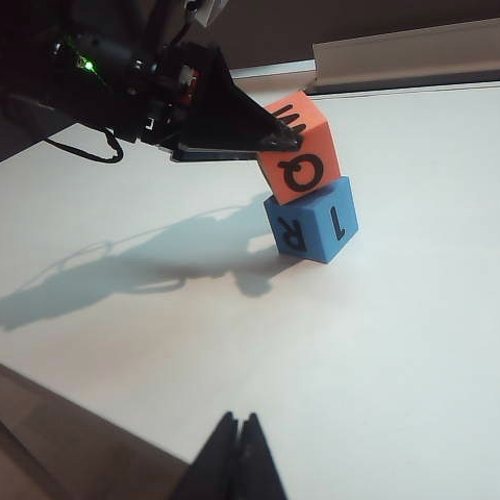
How far does the blue letter block at x=311, y=220 sit to either side of the jaws?
A) left: 2.3 cm
B) right: 2.3 cm
B)

Quick one: fingertip distance to the orange letter block at x=320, y=152?
A) 17.8 cm
B) 26.9 cm
C) 40.7 cm
B)

By how much should the gripper move forward to bring its tips level with the blue letter block at x=311, y=220?
A) 37.9 cm
B) 24.8 cm
B)

